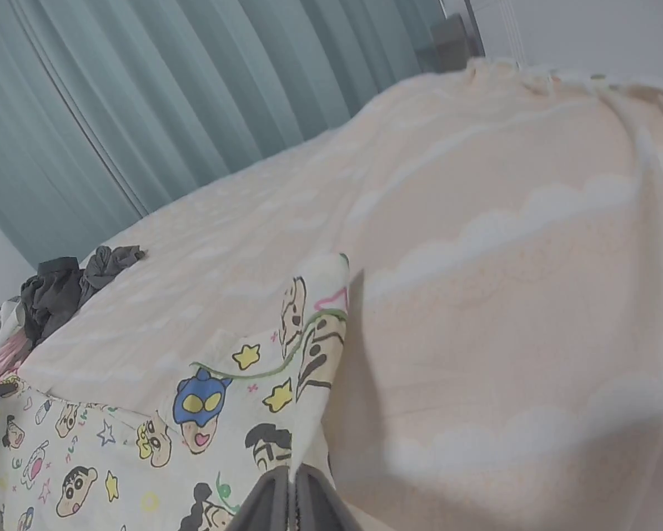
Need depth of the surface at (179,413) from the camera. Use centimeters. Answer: The surface at (179,413) appears at a camera distance of 14.1 cm.
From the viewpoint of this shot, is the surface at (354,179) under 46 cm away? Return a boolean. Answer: True
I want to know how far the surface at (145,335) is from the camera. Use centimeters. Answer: The surface at (145,335) has a depth from the camera of 28.9 cm.
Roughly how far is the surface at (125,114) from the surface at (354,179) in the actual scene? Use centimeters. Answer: The actual distance between the surface at (125,114) and the surface at (354,179) is close to 149.5 cm.
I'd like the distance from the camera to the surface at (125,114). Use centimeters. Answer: From the lens, the surface at (125,114) is about 115.0 cm away.
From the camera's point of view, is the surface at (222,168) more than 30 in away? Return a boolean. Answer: True
